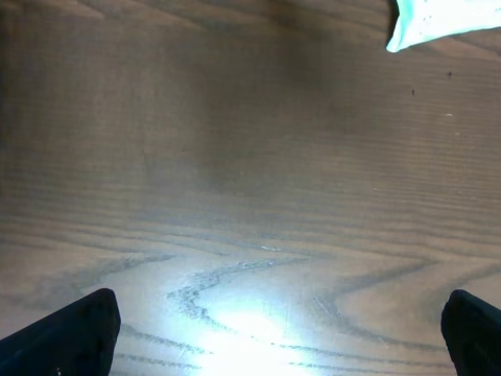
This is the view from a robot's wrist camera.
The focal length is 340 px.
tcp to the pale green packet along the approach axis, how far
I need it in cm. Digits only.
25
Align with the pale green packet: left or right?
right
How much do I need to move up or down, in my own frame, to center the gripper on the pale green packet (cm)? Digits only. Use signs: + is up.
+8
